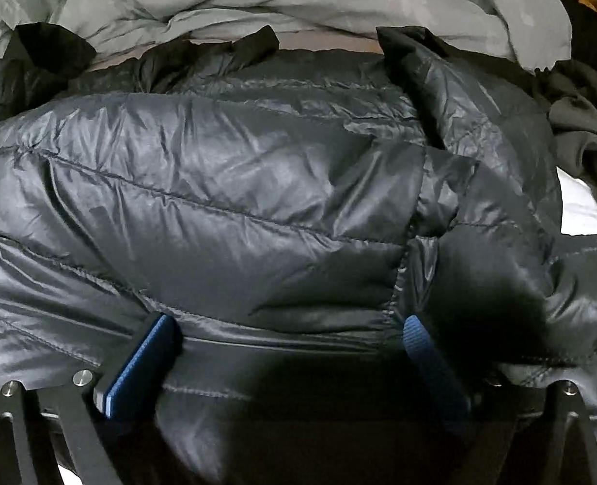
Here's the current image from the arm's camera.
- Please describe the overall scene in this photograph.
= A dark, quilted puffer garment is spread out and fills most of the view, with its stitched seams and creases clearly visible. Two gripper fingers with blue pads reach in from the bottom edge. Crumpled grey fabric lies along the top of the scene.
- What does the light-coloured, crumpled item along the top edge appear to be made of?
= It appears to be made of fabric.
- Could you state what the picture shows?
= The picture shows a shiny, dark padded jacket laid out beneath the two blue-padded fingers of a gripper.
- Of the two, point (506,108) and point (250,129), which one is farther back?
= point (506,108)
